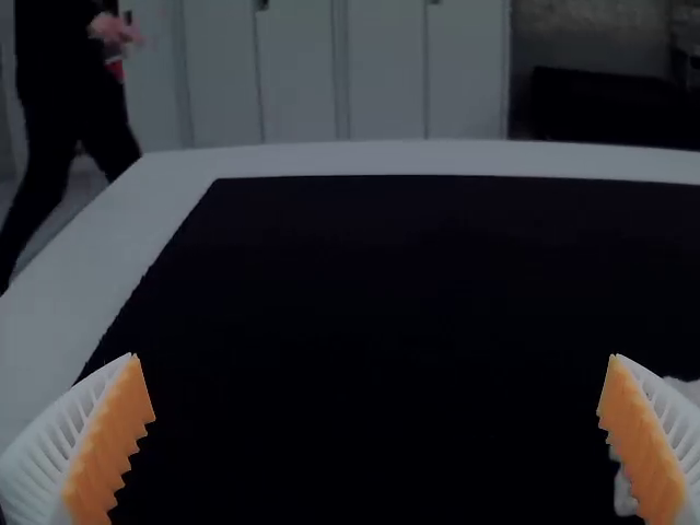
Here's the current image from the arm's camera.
Between the point at (26, 353) and the point at (357, 178), the nearer to the camera turns out to be the point at (26, 353).
In camera coordinates, the point at (534, 20) has a depth of 3.61 m.
The estimated distance from the point at (357, 178) to the point at (362, 81) is 2.73 m.
Relative to the camera, the point at (362, 81) sits at a depth of 3.40 m.
The image puts the point at (609, 55) at a depth of 3.69 m.
